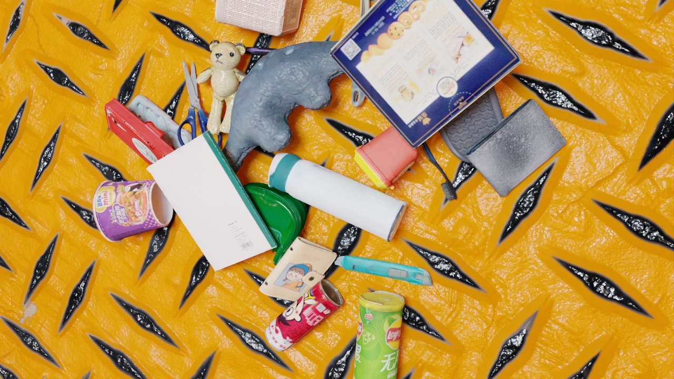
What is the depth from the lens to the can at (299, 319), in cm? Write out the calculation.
Edge pixels: (269, 344), (336, 288)
Real size across the view ≈ 14.3 cm
Apparent size = √((336 - 269)² + (344 - 288)²) = 87 px
Focal length ≈ 480 px
Depth = focal length · real size / apparent size = 480 · 14.3 / 87 = 78.9 cm
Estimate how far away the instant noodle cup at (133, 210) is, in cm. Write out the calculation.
Edge pixels: (92, 209), (173, 209)
Real size across the view ≈ 14.1 cm
Apparent size = 173 - 92 = 81 px
Depth = focal length · real size / apparent size = 480 · 14.1 / 81 = 83.6 cm
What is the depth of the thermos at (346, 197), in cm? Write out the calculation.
Edge pixels: (270, 164), (399, 223)
Real size across the view ≈ 22.5 cm
Apparent size = √((399 - 270)² + (223 - 164)²) = 142 px
Depth = focal length · real size / apparent size = 480 · 22.5 / 142 = 76.1 cm
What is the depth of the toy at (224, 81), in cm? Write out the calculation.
Edge pixels: (238, 42), (212, 133)
Real size across the view ≈ 15.9 cm
Apparent size = √((238 - 212)² + (133 - 42)²) = 95 px
Depth = focal length · real size / apparent size = 480 · 15.9 / 95 = 80.3 cm
